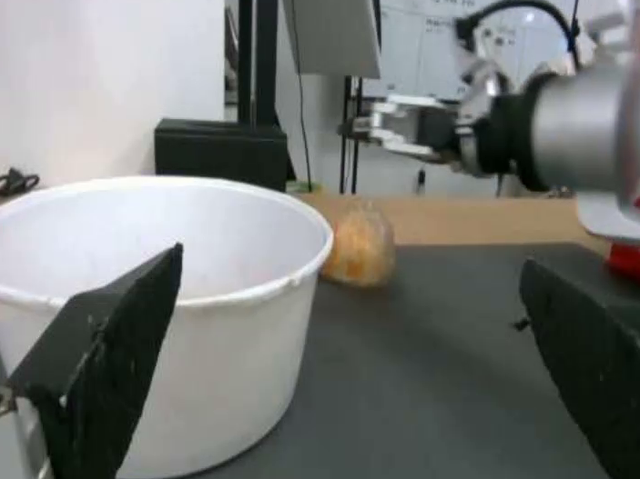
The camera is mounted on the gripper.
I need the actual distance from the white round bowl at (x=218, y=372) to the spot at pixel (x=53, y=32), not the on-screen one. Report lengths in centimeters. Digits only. 67.3
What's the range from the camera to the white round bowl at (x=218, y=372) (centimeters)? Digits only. 24.6
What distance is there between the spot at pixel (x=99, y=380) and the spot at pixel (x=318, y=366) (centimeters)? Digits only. 28.3
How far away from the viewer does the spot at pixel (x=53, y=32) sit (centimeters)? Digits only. 71.7
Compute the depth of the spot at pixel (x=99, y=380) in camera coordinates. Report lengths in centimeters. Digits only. 8.6
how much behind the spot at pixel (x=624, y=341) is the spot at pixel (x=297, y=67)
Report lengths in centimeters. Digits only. 204.5
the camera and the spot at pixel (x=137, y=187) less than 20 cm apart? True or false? false
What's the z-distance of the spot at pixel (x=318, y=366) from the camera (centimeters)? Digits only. 36.0
